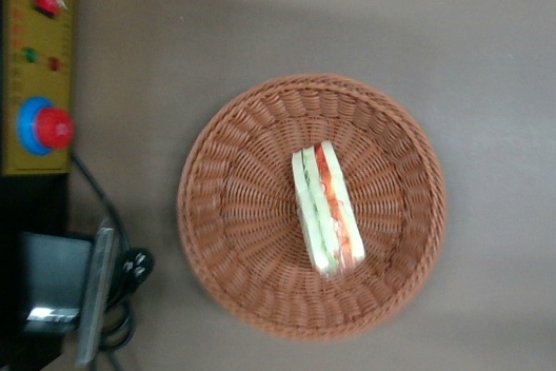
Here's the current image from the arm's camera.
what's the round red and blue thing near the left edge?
A red knob or button with a blue ring
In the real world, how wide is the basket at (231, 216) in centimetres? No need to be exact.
29
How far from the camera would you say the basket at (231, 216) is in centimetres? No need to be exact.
48
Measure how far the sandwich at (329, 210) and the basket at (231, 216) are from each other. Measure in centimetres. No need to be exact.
14
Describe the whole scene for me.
A round brown woven basket sits on a plain greyish surface with a wrapped sandwich inside it. Along the left side there's a yellow panel with red and green controls, plus some black cable and dark hardware. The rest of the surface looks clear.
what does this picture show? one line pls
A top-down view of a wrapped sandwich in a round wicker basket, with a control panel and black cable off to the left.
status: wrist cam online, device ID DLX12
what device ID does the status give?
The device ID is DLX12.
